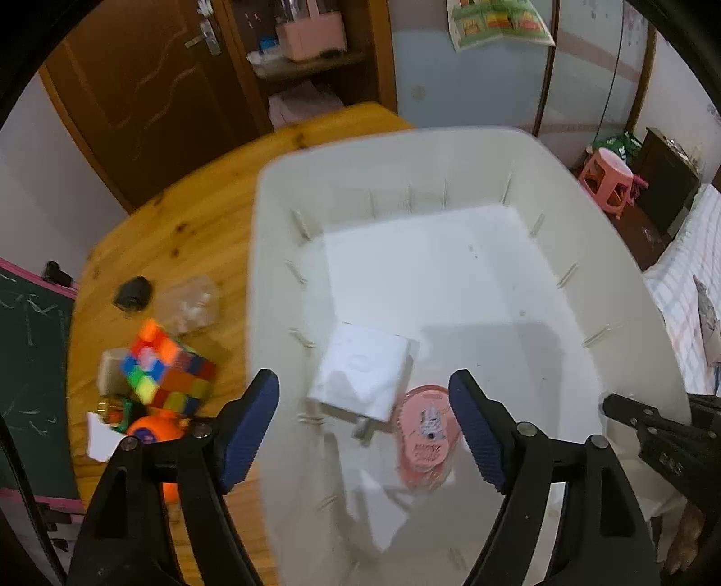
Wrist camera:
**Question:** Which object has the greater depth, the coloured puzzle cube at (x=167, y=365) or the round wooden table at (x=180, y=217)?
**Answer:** the round wooden table

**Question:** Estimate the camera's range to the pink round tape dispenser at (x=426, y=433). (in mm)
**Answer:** 157mm

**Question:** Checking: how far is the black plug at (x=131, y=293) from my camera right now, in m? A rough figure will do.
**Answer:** 0.25m

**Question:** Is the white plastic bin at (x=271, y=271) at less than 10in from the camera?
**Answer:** yep

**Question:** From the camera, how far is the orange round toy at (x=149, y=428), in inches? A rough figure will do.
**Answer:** 6in

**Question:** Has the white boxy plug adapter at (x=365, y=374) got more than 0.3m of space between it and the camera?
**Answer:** nope

